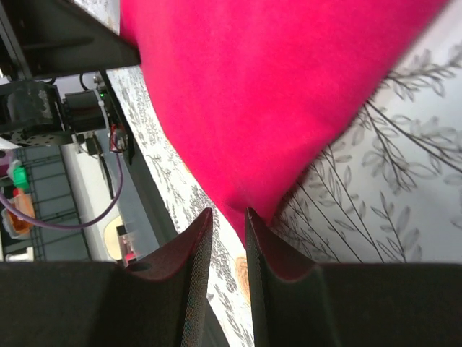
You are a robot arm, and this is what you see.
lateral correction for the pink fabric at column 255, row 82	right
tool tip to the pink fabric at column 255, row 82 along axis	1.7 centimeters
